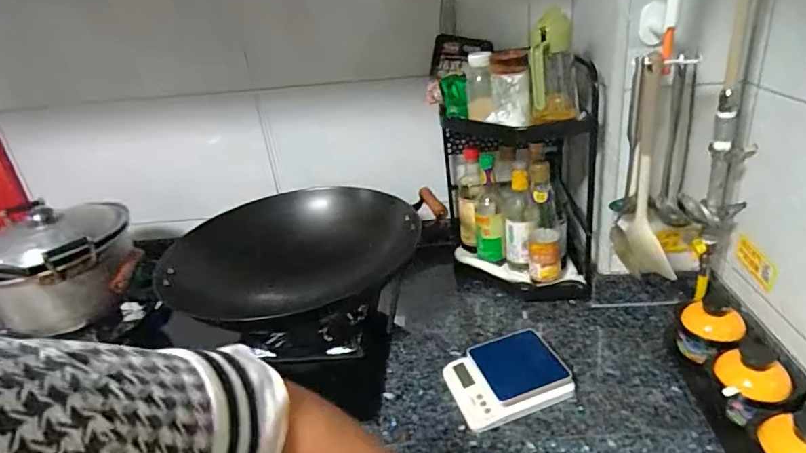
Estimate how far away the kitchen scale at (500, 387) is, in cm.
76.6
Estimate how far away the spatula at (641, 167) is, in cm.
75.4
